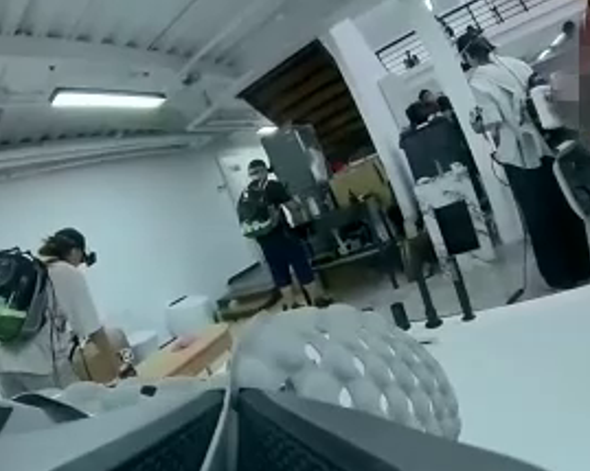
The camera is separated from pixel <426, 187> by 282 centimetres.
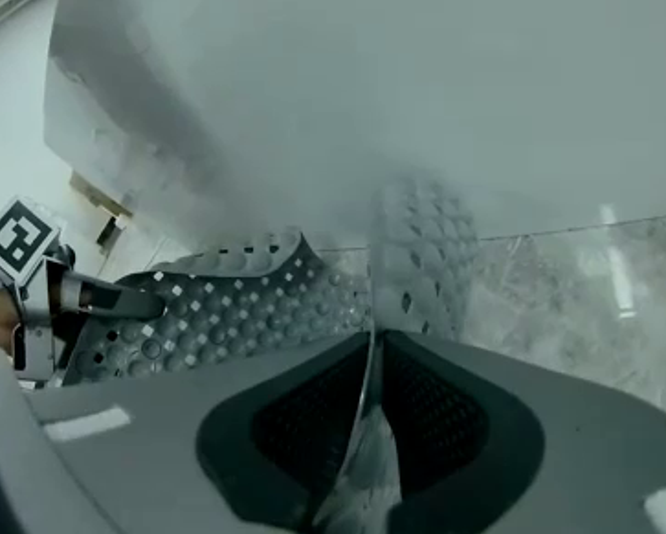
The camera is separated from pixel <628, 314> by 20 centimetres.
